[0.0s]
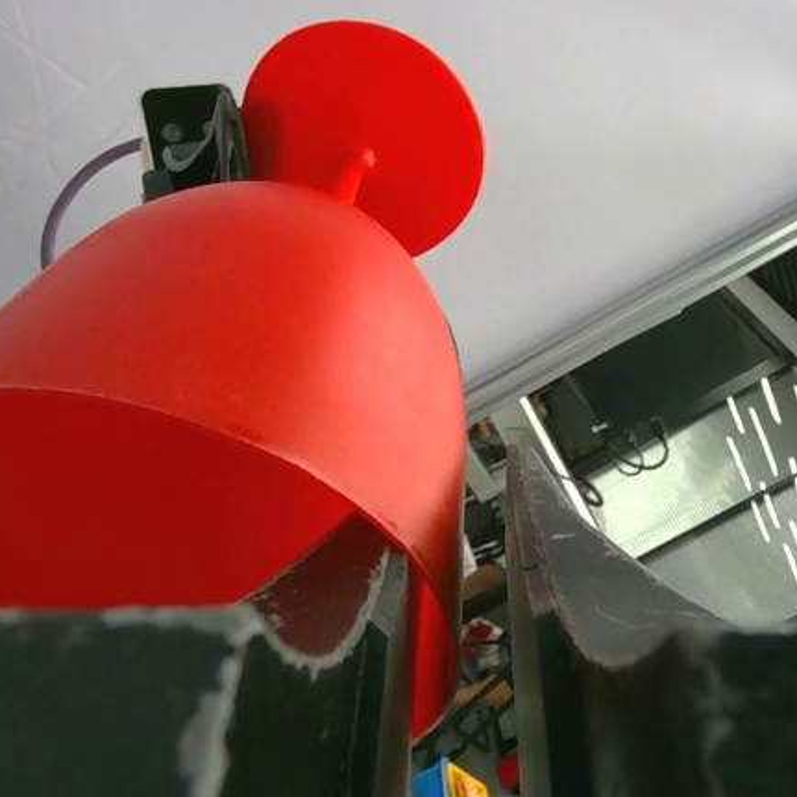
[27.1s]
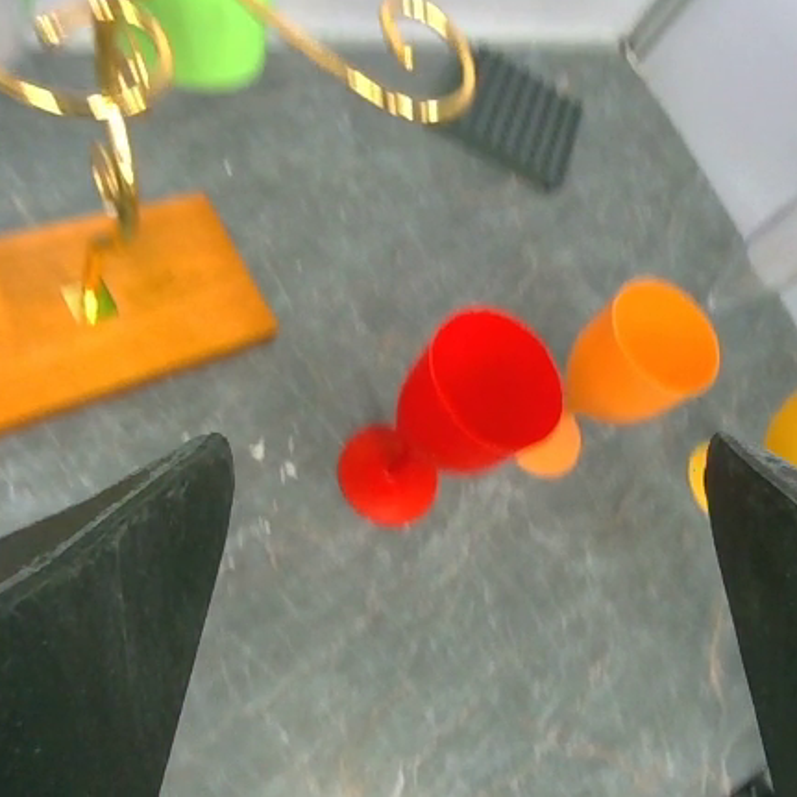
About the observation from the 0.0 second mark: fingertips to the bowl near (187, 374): 6 centimeters.
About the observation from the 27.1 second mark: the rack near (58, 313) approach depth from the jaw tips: 25 centimeters.
